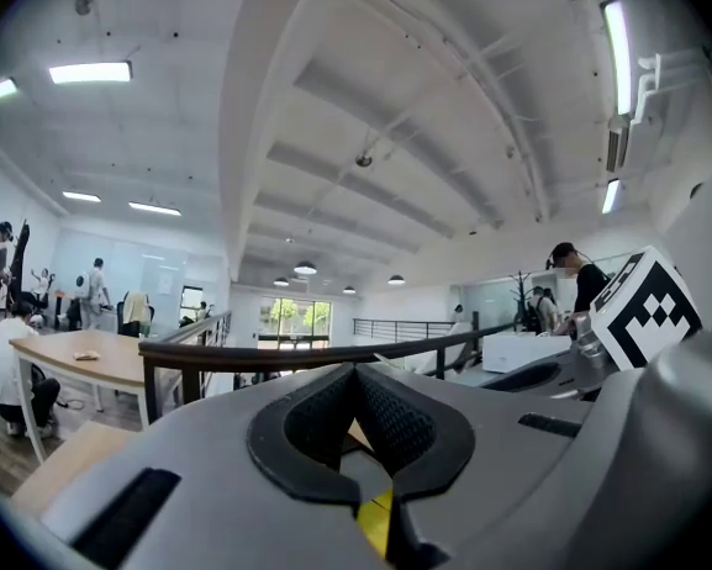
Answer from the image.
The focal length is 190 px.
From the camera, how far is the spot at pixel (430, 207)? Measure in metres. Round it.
4.22 metres
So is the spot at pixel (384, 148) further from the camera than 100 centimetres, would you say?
Yes
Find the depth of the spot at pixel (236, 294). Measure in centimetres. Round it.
554 centimetres
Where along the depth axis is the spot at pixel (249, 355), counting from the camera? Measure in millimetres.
546 millimetres
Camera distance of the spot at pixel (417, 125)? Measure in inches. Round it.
80 inches
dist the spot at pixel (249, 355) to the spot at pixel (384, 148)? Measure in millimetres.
3168 millimetres
